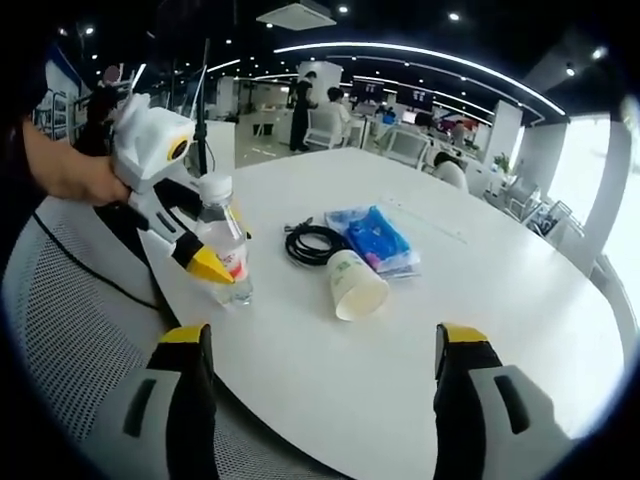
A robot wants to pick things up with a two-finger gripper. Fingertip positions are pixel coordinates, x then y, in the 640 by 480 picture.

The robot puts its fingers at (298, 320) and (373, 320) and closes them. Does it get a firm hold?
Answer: No

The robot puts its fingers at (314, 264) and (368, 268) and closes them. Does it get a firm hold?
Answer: Yes

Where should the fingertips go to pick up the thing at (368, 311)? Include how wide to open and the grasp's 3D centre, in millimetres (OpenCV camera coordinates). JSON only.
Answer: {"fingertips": [[327, 298], [392, 298]], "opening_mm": 88, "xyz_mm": [49, 79, 257]}

